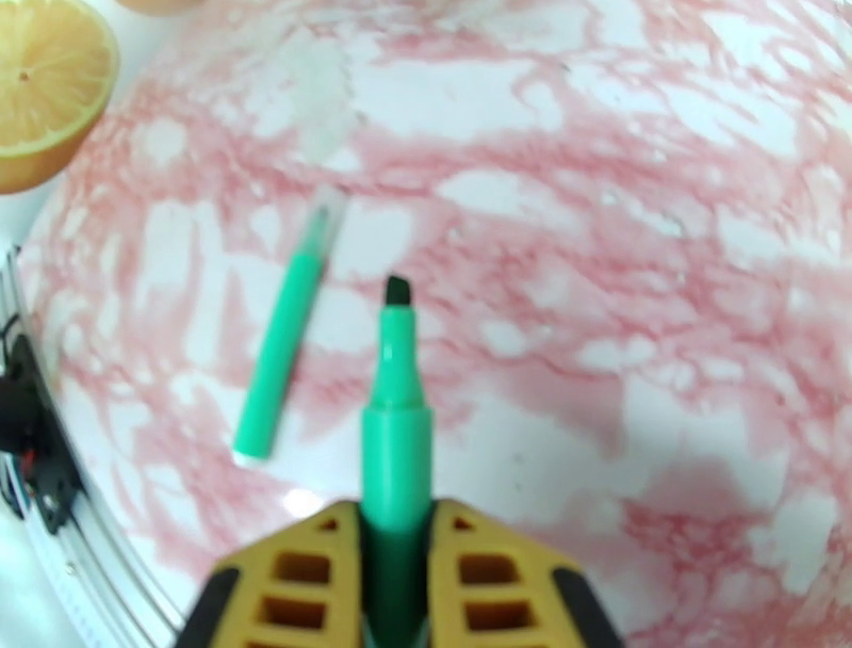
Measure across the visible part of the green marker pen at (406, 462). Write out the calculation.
Physical span ≈ 1.3 cm
Edge pixels: (362, 462), (431, 462)
Span in pixels = 431 - 362 = 69 px
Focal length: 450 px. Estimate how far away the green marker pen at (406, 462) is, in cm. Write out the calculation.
Distance from the camera = focal length × physical span / span in pixels = 450 × 1.3 / 69 = 8.5 cm
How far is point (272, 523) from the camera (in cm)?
17.0
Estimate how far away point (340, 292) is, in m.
0.197
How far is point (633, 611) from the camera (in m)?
0.114
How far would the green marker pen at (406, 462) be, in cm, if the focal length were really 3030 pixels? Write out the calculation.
Distance from the camera = focal length × physical span / span in pixels = 3030 × 1.3 / 69 = 57.1 cm
